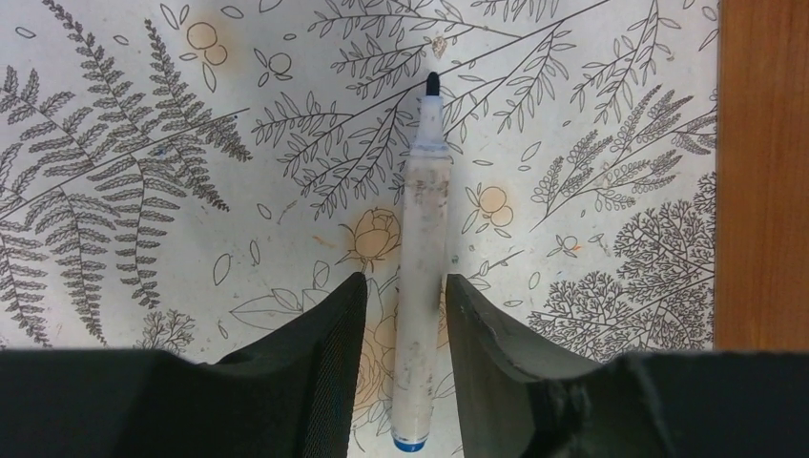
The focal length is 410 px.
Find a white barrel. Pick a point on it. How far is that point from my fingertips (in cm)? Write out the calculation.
Where the fingertips would meet: pixel (406, 284), depth ≈ 14.9 cm
White barrel: pixel (420, 269), depth ≈ 14.5 cm
Ahead = object depth − fingertip depth = 14.5 − 14.9 = -0.4 cm
Right of the fingertips ≈ 0.5 cm
Down from the fingertips ≈ -0.6 cm
Distance = √(ahead² + right² + down²) = √((-0.4)² + 0.5² + (-0.6)²) = 0.9 cm
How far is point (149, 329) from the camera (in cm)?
14.7
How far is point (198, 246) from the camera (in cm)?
14.2
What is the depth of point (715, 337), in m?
0.179
